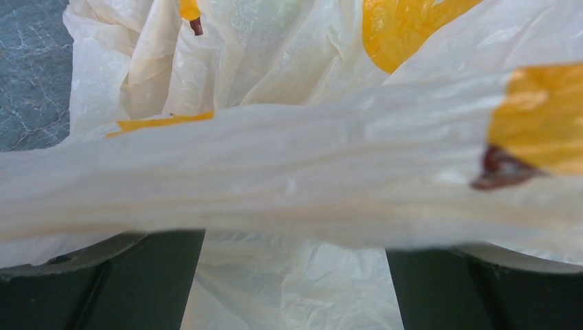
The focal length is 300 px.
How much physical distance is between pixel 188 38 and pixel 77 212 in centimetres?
8.4

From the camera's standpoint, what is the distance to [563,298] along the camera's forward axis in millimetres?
49

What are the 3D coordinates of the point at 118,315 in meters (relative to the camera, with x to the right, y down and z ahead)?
(-0.045, 0.038, 0.075)

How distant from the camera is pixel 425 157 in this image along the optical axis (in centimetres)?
11.3

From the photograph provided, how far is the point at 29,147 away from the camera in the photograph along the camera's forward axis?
0.156 meters

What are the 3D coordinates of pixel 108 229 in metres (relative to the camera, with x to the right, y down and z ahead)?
(-0.068, 0.023, 0.107)

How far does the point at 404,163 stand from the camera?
0.112 m

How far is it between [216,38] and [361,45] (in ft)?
0.229

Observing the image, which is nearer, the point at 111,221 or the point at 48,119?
the point at 111,221

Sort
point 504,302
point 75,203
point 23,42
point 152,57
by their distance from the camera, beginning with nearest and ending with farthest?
point 504,302 → point 75,203 → point 152,57 → point 23,42

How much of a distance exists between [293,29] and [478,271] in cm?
13.0

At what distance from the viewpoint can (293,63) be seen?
0.147 metres

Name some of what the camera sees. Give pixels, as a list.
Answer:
- bag (289, 172)

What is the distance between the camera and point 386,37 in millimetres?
145

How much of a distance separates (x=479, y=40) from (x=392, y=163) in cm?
7.9

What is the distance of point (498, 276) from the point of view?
63 millimetres

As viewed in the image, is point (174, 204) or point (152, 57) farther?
point (152, 57)

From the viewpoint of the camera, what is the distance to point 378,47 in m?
0.147
